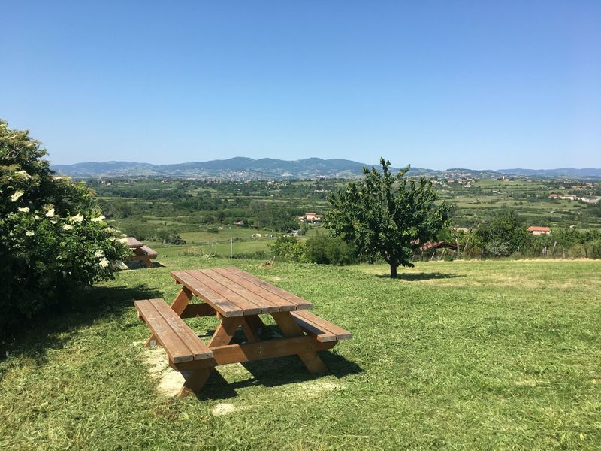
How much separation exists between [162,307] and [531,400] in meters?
4.08

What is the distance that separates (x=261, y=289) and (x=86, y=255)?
3207 millimetres

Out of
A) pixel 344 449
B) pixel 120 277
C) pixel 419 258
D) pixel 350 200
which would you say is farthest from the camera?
pixel 419 258

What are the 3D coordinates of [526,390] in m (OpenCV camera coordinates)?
(2.10, 1.53, 4.19)

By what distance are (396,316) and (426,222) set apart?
8.73 meters

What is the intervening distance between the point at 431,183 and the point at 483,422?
1273 cm

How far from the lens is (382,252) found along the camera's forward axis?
1585 cm

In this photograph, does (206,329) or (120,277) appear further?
(120,277)

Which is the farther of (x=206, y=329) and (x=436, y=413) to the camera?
(x=206, y=329)

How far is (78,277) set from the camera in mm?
6797

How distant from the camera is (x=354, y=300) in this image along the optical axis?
27.1 ft

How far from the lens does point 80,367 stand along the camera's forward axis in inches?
191

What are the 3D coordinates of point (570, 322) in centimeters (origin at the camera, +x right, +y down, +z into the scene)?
(392, 140, 653)

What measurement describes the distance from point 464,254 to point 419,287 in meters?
25.0

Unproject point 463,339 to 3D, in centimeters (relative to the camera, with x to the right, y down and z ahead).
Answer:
(210, 147, 582)

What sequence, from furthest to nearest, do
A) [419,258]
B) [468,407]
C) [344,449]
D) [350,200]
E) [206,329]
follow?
1. [419,258]
2. [350,200]
3. [206,329]
4. [468,407]
5. [344,449]

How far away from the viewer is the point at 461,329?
627cm

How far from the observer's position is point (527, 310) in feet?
24.3

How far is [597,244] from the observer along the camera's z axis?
24891 mm

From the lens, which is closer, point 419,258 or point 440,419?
point 440,419

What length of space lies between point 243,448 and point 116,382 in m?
1.86

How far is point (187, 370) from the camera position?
385 cm

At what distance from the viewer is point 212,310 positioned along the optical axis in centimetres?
644
